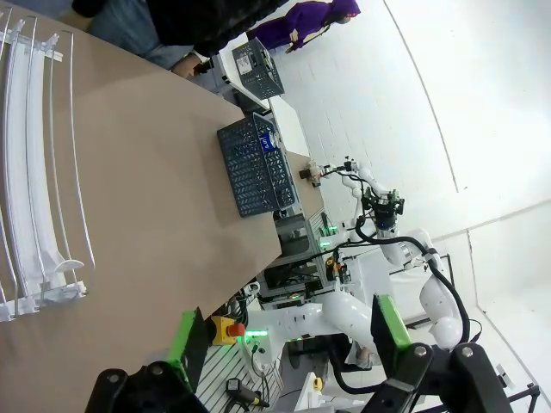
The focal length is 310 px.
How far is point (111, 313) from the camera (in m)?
0.389
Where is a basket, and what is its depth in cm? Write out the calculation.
Position in the image: (251, 152)
Edges: (243, 119), (269, 211)
Size in the image = sqrt((269 - 243)**2 + (211 - 119)**2) = 96 px
Physical size ~ 27.3 cm
Depth = focal length * physical size / size in the image = 310 * 27.3 / 96 = 88.2 cm
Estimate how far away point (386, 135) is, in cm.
422.0
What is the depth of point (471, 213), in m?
3.968
